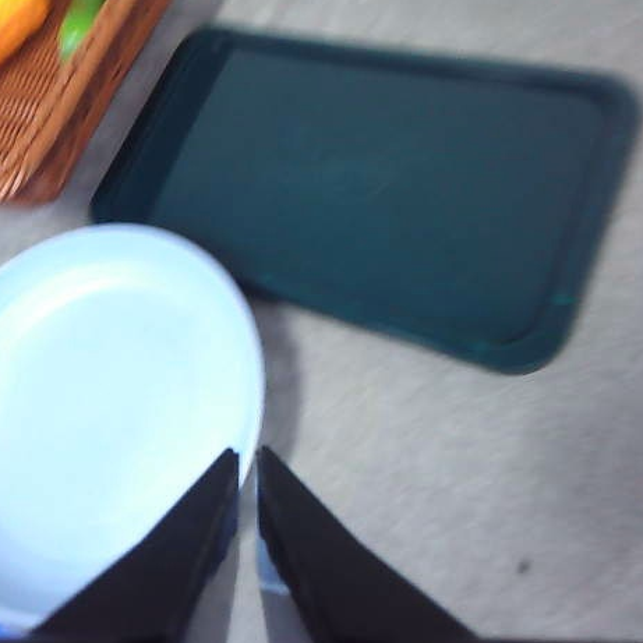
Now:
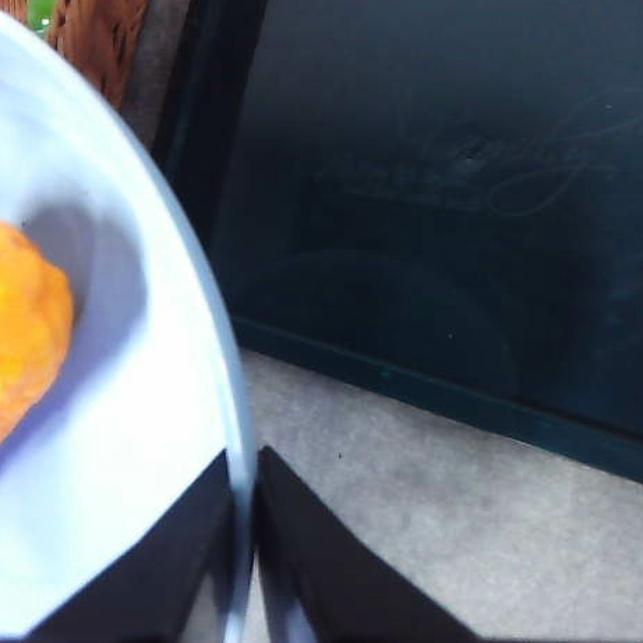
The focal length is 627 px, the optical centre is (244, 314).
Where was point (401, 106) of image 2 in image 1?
[302, 133]
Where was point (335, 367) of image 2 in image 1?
[234, 276]
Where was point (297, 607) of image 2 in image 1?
on the gripper
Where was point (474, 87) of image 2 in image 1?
[346, 130]
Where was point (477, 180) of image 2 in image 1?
[339, 178]
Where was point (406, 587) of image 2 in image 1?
on the gripper
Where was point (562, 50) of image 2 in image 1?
[395, 119]
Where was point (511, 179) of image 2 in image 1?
[357, 180]
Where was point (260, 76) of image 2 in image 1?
[216, 102]
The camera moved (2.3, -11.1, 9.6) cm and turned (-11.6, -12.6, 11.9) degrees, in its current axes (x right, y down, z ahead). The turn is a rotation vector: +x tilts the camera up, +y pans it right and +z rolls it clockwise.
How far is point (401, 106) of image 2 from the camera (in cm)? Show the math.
Match in image 1: (302, 133)
Lens distortion: small
Without the rotation = (302, 133) rotated by (11.6, 12.6, -11.9) degrees = (398, -51)
Disparity in y = -51 - 106 = -157 px
Pixels from centre = -51 - 314 = -365 px
Depth = (focal length * move down - pixels from centre * move ahead) / disparity = (627 * (-11.1) - (-365) * 9.6) / (-157) = (-6959.7 - (-3504)) / (-157) = -3455.7 / (-157) = 22.0 cm
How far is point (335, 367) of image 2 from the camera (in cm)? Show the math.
Match in image 1: (234, 276)
Lens distortion: small
Without the rotation = (234, 276) rotated by (11.6, 12.6, -11.9) degrees = (353, 132)
Disparity in y = 132 - 367 = -235 px
Pixels from centre = 132 - 314 = -182 px
Depth = (focal length * move down - pixels from centre * move ahead) / disparity = (627 * (-11.1) - (-182) * 9.6) / (-235) = (-6959.7 - (-1747.2)) / (-235) = -5212.5 / (-235) = 22.2 cm
